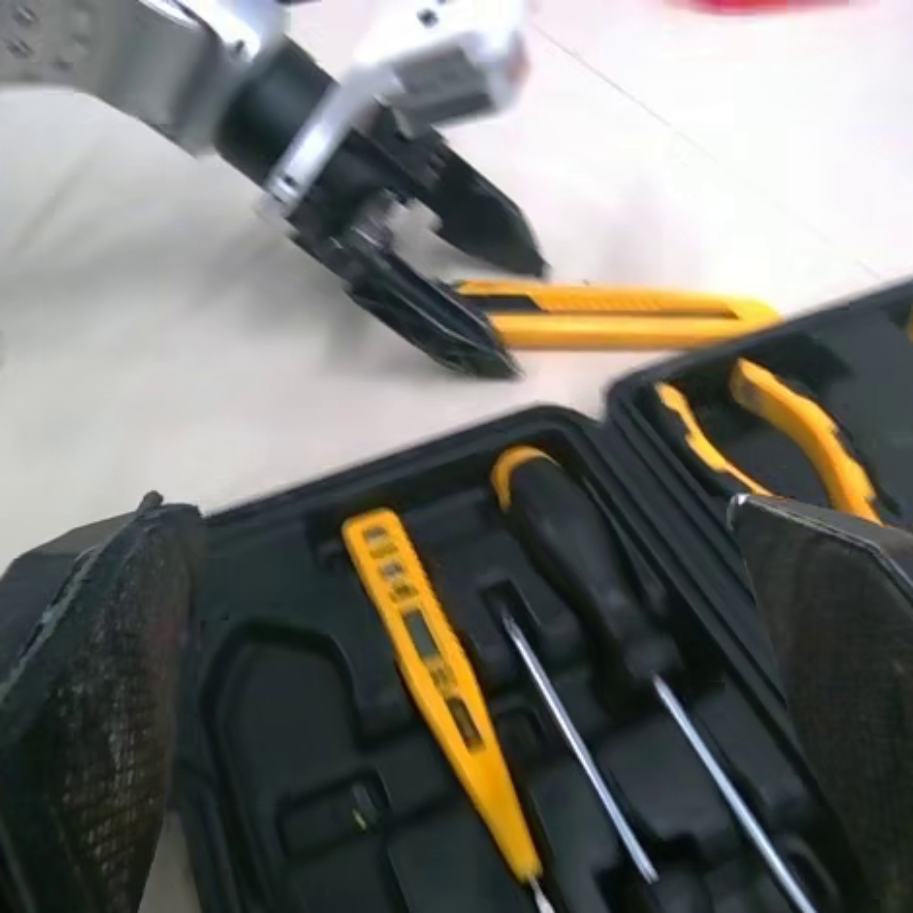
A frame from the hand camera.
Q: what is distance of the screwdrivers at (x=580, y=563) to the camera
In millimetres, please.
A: 217 millimetres
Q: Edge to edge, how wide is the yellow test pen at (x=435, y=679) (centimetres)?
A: 1.6 centimetres
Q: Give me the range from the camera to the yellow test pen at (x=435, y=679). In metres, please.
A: 0.203 metres
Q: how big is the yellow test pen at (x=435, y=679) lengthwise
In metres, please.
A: 0.111 metres
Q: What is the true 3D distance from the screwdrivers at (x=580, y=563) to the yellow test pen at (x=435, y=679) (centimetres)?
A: 5.3 centimetres
